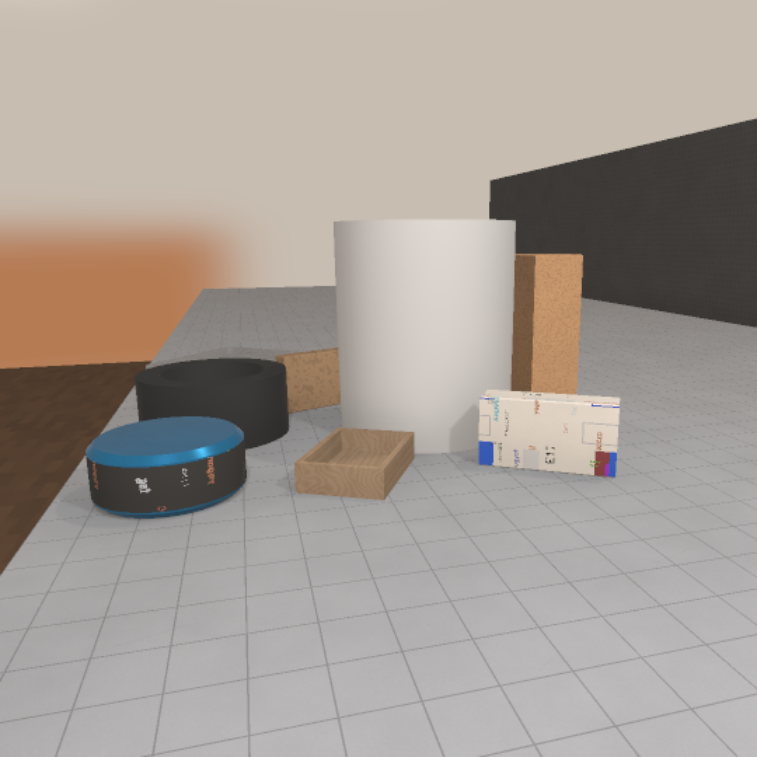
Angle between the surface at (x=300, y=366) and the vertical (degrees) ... 0
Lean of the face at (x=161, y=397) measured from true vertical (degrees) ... 0
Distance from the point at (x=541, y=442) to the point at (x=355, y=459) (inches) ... 4.8
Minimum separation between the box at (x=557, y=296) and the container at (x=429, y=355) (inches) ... 0.6
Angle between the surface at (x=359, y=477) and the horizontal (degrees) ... 90
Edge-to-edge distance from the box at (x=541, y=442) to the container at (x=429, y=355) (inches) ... 0.5
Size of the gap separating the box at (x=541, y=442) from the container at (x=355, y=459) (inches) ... 1.7
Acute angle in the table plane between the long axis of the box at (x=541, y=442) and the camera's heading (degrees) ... 69
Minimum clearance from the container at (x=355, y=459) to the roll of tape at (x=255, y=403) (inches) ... 2.3
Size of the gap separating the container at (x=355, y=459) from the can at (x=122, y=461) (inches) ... 1.2
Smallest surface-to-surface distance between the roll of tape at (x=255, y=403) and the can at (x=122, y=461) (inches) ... 0.9
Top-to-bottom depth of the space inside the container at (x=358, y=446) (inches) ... 0.6
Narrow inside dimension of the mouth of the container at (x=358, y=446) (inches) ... 1.8
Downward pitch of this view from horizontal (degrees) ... 12
